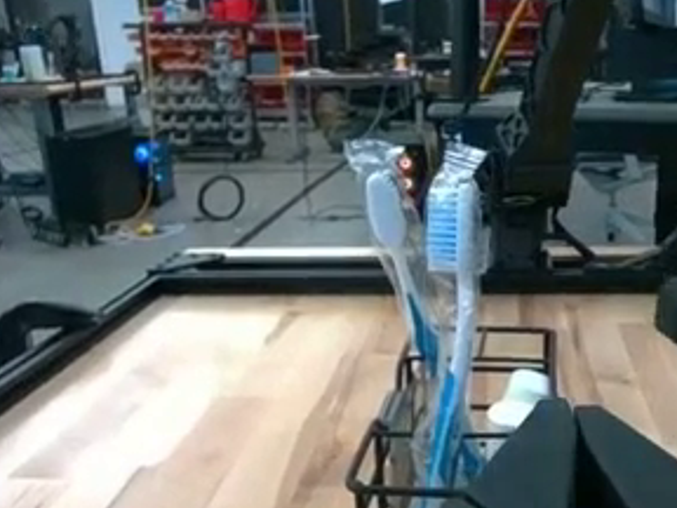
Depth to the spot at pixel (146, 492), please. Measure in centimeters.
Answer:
48.4 cm
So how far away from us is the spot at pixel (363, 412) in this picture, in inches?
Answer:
21.4 in
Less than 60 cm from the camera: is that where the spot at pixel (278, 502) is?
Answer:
Yes
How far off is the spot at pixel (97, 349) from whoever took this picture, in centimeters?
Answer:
70.8 cm
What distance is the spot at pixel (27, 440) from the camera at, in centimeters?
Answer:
56.2 cm
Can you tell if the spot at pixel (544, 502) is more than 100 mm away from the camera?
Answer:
No
